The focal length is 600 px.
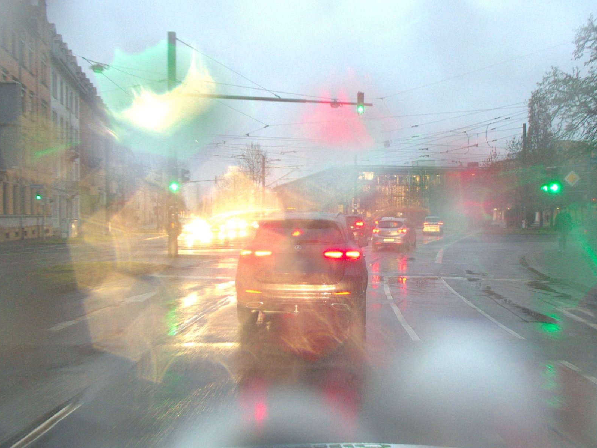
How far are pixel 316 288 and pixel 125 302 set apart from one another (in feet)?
15.1

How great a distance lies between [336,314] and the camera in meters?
7.55

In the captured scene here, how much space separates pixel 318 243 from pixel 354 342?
1.26m

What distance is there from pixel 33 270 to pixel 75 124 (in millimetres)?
54106

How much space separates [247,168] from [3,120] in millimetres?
6306

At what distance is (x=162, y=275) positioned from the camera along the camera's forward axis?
623 inches

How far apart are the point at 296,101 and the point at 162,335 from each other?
1743 cm

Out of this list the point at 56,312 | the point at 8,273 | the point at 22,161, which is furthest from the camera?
the point at 8,273

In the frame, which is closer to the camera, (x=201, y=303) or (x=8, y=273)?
(x=201, y=303)

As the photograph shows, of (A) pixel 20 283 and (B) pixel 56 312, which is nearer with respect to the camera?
(B) pixel 56 312

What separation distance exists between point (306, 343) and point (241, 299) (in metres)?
0.98

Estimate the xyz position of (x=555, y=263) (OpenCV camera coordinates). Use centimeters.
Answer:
(906, 131, 2106)

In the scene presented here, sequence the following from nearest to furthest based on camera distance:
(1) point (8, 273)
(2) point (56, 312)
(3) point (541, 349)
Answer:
(3) point (541, 349)
(2) point (56, 312)
(1) point (8, 273)

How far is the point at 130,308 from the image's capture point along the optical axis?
1006cm

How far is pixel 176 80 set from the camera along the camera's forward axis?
2250 centimetres

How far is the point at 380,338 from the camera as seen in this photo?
7574mm

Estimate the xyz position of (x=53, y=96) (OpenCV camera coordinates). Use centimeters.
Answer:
(-2173, -1081, 5396)

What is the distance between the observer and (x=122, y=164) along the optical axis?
50.9 m

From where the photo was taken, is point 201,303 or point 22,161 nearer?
point 201,303

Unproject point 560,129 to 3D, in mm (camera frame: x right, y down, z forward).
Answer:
(10725, -3689, 24392)

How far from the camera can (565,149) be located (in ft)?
68.0

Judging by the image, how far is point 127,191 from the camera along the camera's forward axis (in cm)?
5203

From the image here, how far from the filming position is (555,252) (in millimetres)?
24823
